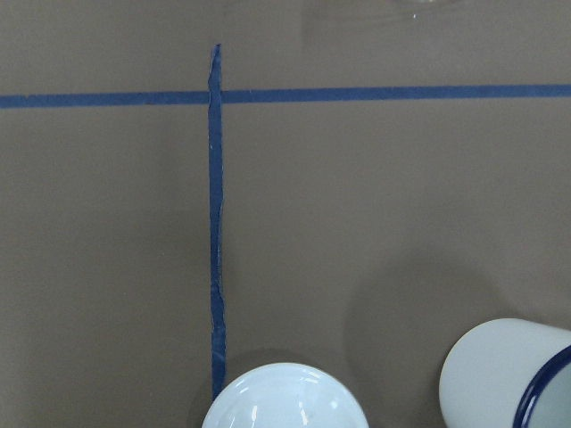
Looking at this photo, what's the depth of the spot at pixel (177, 309) (centimeters)? Reply in plain English.
The camera sees the spot at pixel (177, 309) at a depth of 25.1 centimetres.
How far back from the lens is the spot at pixel (288, 33) (centimeters)? Reply in plain English.
Measured from the camera, the spot at pixel (288, 33) is 26.8 centimetres away.
distance camera the spot at pixel (114, 380)
Measure in centimeters. Reply in plain English.
In this image, the depth of the spot at pixel (114, 380) is roughly 24.6 centimetres.
How far is the spot at pixel (10, 69) from me, looking through this camera (centimeters)? Reply in plain English.
Along the camera's viewing axis, the spot at pixel (10, 69) is 25.7 centimetres out.
Depth of the spot at pixel (62, 407) from the viewer (centimeters)? Reply in plain English.
The photo places the spot at pixel (62, 407) at a depth of 24.3 centimetres.
